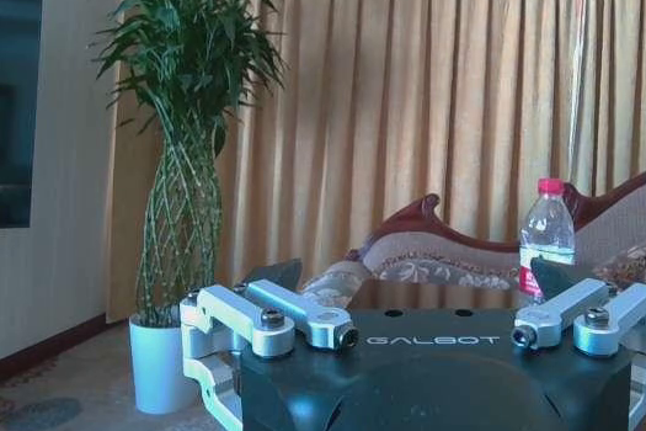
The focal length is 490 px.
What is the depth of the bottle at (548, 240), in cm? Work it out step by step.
Real size ≈ 6.3 cm
Endpoints: (521, 240), (574, 240)
Size in pixels = 574 - 521 = 53 px
Distance = focal length * real size / size in pixels = 490 * 6.3 / 53 = 58.2 cm
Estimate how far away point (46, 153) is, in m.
2.218
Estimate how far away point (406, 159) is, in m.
2.553
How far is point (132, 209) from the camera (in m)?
2.684
